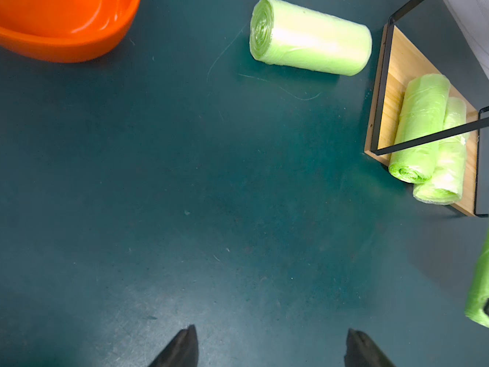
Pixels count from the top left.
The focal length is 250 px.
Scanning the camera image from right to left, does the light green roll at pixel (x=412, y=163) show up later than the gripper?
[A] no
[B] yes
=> [A]
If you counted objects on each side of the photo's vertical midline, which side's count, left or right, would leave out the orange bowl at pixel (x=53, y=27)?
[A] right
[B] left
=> [A]
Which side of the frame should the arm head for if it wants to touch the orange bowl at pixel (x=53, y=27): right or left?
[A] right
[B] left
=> [B]
